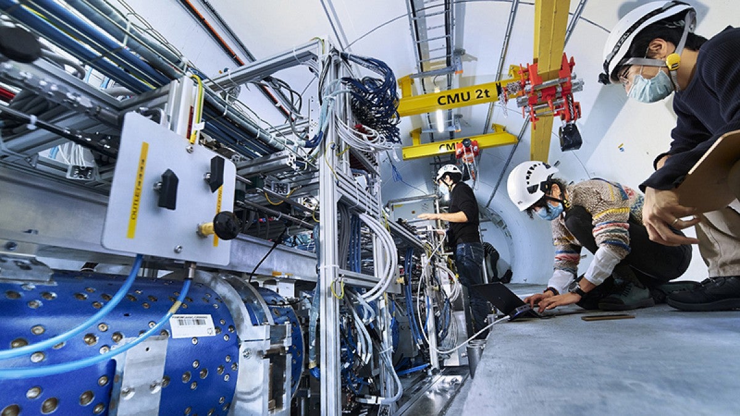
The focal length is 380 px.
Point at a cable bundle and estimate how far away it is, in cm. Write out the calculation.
Pixel: (374, 97)
Opposite edges: (358, 55), (391, 142)
Size in pixels = √((391 − 358)² + (142 − 55)²) = 93 px
True size ≈ 40.2 cm
Distance = focal length × true size ÷ size in pixels = 380 × 40.2 ÷ 93 = 164.3 cm
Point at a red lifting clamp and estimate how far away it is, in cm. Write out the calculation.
Pixel: (547, 92)
Opposite edges: (506, 89), (582, 89)
Size in pixels = 582 − 506 = 76 px
True size ≈ 56.4 cm
Distance = focal length × true size ÷ size in pixels = 380 × 56.4 ÷ 76 = 282.0 cm
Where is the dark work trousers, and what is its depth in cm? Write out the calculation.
Pixel: (641, 249)
Opposite edges: (565, 217), (685, 269)
Size in pixels = √((685 − 565)² + (269 − 217)²) = 131 px
True size ≈ 60.3 cm
Distance = focal length × true size ÷ size in pixels = 380 × 60.3 ÷ 131 = 174.9 cm
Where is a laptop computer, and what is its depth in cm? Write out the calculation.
Pixel: (506, 301)
Opposite edges: (473, 284), (549, 317)
Size in pixels = √((549 − 473)² + (317 − 284)²) = 83 px
True size ≈ 34.7 cm
Distance = focal length × true size ÷ size in pixels = 380 × 34.7 ÷ 83 = 158.9 cm
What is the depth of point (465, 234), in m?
2.758
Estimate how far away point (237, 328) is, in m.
1.047
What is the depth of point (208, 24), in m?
2.022
